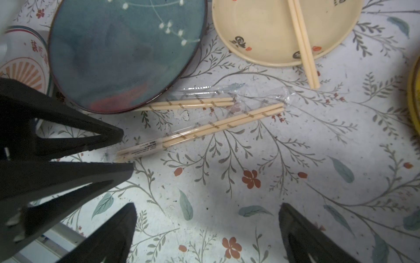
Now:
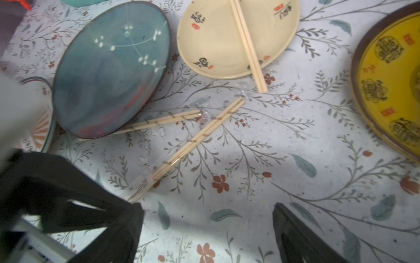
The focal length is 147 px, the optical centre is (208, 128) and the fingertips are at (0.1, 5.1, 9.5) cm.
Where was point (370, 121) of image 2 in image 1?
out of view
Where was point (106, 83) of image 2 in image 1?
[118, 49]
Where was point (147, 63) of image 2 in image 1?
[170, 32]
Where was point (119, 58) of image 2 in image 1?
[133, 20]
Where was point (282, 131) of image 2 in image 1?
[323, 132]
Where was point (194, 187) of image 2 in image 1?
[222, 180]
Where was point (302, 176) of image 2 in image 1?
[339, 181]
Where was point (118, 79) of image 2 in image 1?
[134, 46]
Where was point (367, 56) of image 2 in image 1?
out of view
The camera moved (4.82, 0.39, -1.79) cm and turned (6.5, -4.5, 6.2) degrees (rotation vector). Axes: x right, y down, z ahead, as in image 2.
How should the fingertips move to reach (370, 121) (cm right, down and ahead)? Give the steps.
In image 1: out of view, so can't triangulate
Depth by eye ≈ 12.0 cm
Right of the camera = (x - centre x) × depth / focal length = (370 - 208) × 12.0 / 147 = 13.2 cm
Down from the camera = (y - centre y) × depth / focal length = (121 - 128) × 12.0 / 147 = -0.6 cm
Offset = (right, down, depth) - fingertips = (13.2, -0.6, 12.0) - (0.1, 5.1, 9.5) = (13.1, -5.7, 2.5) cm
Between the fingers? no
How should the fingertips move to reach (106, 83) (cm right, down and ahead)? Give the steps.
In image 1: (118, 49)
Lens distortion: small
With the camera's turn undone = (118, 49) rotated by (-6.5, 4.5, -6.2) degrees = (131, 81)
Shift in x = 131 - 106 = 25 px
Pixels from centre = 131 - 208 = -77 px
Depth = (focal length × move right - pixels from centre × move ahead) / shift = (147 × 4.82 - (-77) × (-1.79)) / 25 = (708.54 - 137.83) / 25 = 570.71 / 25 = 22.8 cm
Right of the camera ≈ -15.8 cm
Down from the camera ≈ -6.6 cm
Offset = (right, down, depth) - fingertips = (-15.8, -6.6, 22.8) - (0.1, 5.1, 9.5) = (-15.9, -11.7, 13.3) cm
Between the fingers? no
